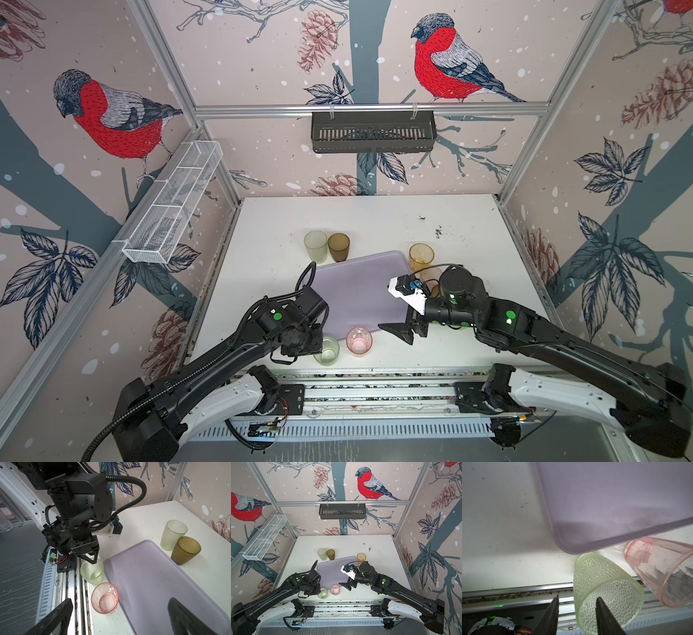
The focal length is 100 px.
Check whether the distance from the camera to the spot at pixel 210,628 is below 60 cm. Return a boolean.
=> true
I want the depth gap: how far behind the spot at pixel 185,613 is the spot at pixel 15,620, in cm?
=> approximately 23.7 cm
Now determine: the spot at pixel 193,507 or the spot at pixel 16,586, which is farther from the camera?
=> the spot at pixel 193,507
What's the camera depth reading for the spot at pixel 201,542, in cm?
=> approximately 46.8 cm
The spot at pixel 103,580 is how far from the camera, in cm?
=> approximately 36.7 cm
